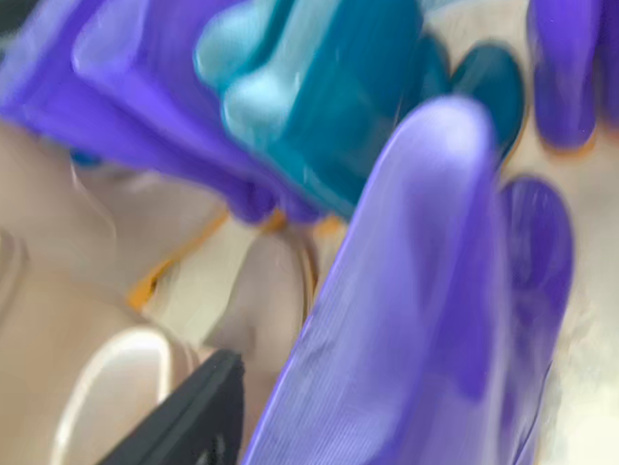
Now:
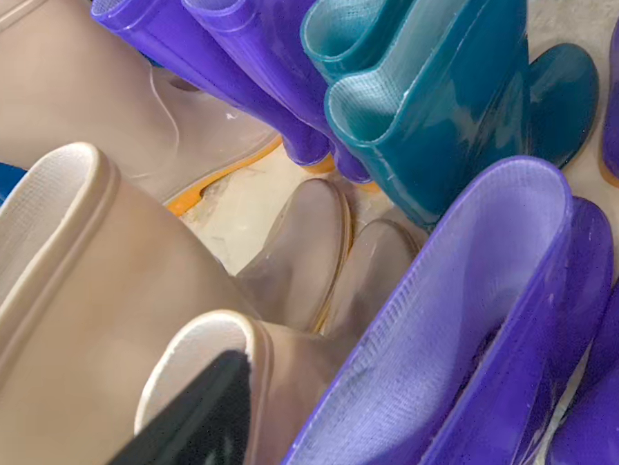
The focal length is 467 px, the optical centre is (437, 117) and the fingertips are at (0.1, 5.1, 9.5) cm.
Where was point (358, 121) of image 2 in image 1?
[258, 123]
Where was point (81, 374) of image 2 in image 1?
out of view
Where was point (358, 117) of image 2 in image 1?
[258, 120]
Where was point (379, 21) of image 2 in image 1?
[267, 27]
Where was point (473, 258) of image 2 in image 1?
[411, 218]
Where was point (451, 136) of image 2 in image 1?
[363, 125]
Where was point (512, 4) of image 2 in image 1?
out of view
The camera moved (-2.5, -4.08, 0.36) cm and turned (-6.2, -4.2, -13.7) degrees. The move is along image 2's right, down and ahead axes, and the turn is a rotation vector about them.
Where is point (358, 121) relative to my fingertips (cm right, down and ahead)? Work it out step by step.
Match in image 1: (258, 123)
Lens distortion: small
Corrected for the turn = (258, 123) rotated by (6.2, 4.2, 13.7) degrees = (304, 35)
Parallax in y = 35 - 121 = -86 px
Pixels from centre = 35 - 117 = -82 px
Depth = (focal length · move down - pixels from centre · move ahead) / parallax = (467 · (-4.08) - (-82) · 0.36) / (-86) = (-1905.36 - (-29.52)) / (-86) = -1875.84 / (-86) = 21.8 cm
Right of the camera = (x - centre x) · depth / focal length = (358 - 437) · 21.8 / 467 = -3.7 cm
Down from the camera = (y - centre y) · depth / focal length = (121 - 117) · 21.8 / 467 = 0.2 cm
Offset = (right, down, depth) - fingertips = (-3.7, 0.2, 21.8) - (0.1, 5.1, 9.5) = (-3.8, -4.9, 12.3) cm
Is that point where the fingertips would close? no
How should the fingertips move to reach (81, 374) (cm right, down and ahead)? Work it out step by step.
Match in image 1: out of view, so can't triangulate
Depth by eye ≈ 22.7 cm
Right of the camera ≈ -17.4 cm
Down from the camera ≈ 11.7 cm
Offset = (right, down, depth) - fingertips = (-17.4, 11.7, 22.7) - (0.1, 5.1, 9.5) = (-17.5, 6.6, 13.2) cm
Is that point where the fingertips would close? no
